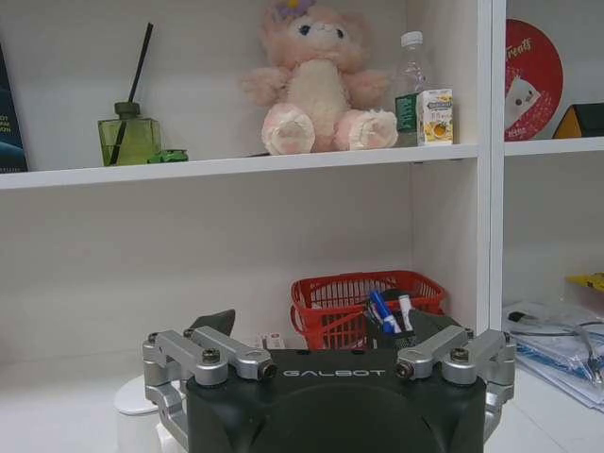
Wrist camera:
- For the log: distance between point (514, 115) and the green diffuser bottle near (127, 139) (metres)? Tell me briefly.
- Approximately 0.680 m.
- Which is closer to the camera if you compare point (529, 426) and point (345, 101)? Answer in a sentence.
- Point (529, 426) sits closer.
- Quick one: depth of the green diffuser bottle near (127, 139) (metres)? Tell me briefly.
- About 0.636 m.
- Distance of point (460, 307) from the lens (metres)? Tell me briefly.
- Close to 0.580 m.
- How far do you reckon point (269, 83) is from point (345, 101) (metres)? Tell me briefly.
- About 0.125 m.
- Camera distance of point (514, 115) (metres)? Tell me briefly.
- 0.657 m or so.
